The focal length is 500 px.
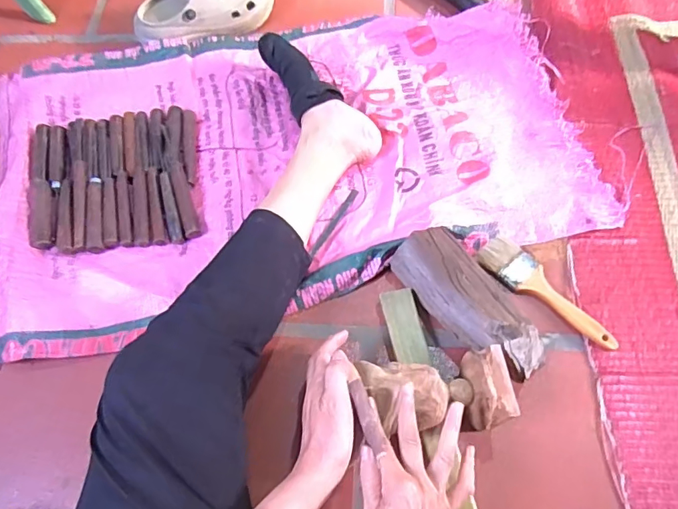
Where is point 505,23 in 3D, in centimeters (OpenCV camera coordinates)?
(23.9, -33.0, 74.2)

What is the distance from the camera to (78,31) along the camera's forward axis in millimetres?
900

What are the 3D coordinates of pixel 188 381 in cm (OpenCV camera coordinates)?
(-13.1, 11.1, 42.1)

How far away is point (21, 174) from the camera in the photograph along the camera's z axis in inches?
27.64

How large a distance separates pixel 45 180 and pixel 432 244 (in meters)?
0.534

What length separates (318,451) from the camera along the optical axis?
0.419 meters

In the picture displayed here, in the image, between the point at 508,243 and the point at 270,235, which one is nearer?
the point at 270,235

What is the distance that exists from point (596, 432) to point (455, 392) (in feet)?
0.551

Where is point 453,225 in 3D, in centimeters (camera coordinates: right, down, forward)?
(14.3, -3.5, 62.8)

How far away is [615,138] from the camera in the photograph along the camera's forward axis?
704mm

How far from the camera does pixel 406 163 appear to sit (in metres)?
0.703

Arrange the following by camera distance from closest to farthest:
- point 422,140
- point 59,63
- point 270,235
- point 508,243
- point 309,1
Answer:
point 270,235 < point 508,243 < point 422,140 < point 59,63 < point 309,1

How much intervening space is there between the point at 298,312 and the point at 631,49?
0.646m

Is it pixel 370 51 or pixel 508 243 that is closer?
pixel 508 243

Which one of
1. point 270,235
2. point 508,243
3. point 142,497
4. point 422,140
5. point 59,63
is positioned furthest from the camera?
point 59,63

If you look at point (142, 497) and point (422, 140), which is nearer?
point (142, 497)

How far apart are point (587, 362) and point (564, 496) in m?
0.146

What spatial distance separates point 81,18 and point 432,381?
0.896 meters

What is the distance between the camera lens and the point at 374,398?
1.532ft

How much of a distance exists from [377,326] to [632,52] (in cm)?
58.2

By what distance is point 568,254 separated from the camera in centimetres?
62.6

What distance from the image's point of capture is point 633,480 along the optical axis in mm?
497

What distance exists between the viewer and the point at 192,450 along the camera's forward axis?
39.5cm
